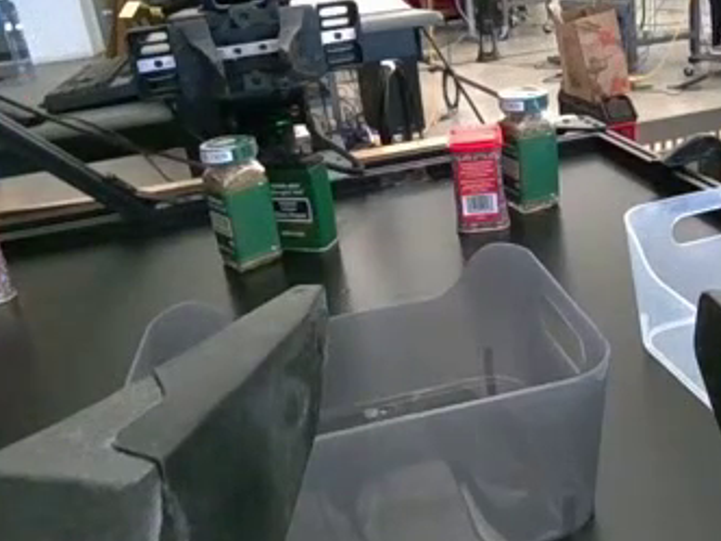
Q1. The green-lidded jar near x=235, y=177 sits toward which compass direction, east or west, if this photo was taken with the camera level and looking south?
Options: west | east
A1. east

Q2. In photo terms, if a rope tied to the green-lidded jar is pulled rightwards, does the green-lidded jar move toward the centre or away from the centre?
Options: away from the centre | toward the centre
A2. toward the centre

